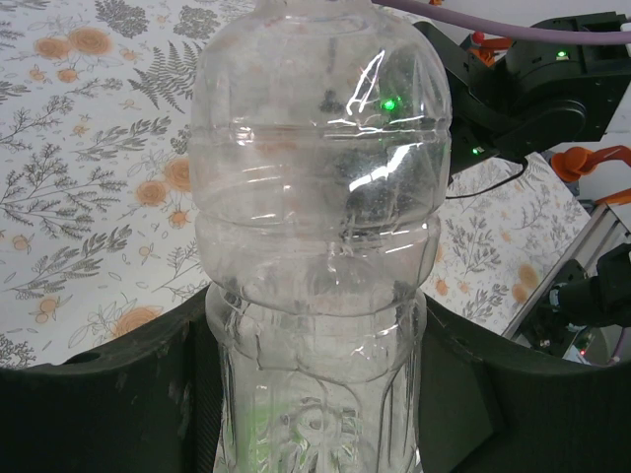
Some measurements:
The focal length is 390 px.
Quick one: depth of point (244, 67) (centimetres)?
7.9 centimetres
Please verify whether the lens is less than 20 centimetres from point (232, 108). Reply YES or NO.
YES
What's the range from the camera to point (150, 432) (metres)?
0.074 metres
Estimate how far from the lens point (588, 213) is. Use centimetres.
73.8 centimetres
